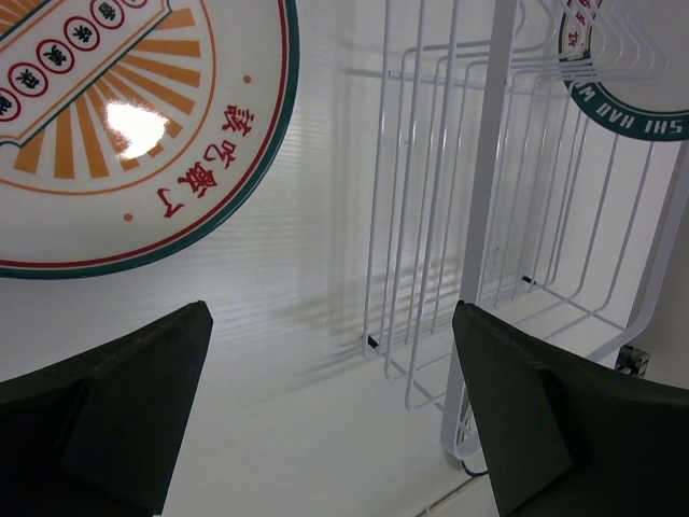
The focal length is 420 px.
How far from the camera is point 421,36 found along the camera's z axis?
0.755ft

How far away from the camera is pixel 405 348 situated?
36.6cm

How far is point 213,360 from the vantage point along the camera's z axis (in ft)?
0.83

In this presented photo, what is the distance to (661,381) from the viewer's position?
916mm

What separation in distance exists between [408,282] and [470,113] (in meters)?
0.14

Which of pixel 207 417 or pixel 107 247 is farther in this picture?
pixel 207 417

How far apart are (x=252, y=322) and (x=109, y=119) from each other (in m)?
0.14

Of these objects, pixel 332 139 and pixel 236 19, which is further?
pixel 332 139

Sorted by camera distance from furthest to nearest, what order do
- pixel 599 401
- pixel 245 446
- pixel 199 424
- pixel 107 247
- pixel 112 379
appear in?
pixel 245 446 → pixel 199 424 → pixel 107 247 → pixel 112 379 → pixel 599 401

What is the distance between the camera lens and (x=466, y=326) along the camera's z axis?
13.0 centimetres

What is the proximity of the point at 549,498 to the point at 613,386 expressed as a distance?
0.088ft

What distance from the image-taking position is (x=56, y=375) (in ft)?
0.27

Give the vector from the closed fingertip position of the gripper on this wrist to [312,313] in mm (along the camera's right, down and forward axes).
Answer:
(-18, 19, 142)

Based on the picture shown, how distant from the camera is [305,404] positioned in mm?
311

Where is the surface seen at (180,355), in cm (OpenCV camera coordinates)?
(-4.8, 2.8, 12.1)

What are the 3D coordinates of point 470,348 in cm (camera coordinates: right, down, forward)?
(3.7, 2.7, 12.7)

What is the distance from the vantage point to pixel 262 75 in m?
0.21

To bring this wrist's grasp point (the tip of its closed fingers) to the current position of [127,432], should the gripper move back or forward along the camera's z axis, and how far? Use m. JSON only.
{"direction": "back", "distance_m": 0.057}

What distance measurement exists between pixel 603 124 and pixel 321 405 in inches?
12.99

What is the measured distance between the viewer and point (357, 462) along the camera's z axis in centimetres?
37.0

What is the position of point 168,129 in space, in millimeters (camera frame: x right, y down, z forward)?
(-86, -61, 199)

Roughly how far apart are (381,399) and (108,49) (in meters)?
0.31

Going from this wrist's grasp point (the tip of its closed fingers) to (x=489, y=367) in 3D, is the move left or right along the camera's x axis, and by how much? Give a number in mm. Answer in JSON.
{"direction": "right", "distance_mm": 44}

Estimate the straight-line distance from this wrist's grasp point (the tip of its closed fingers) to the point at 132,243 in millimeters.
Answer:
105

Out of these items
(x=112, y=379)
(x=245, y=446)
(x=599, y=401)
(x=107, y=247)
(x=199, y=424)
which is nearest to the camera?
(x=599, y=401)

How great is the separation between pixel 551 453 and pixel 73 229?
0.639 ft
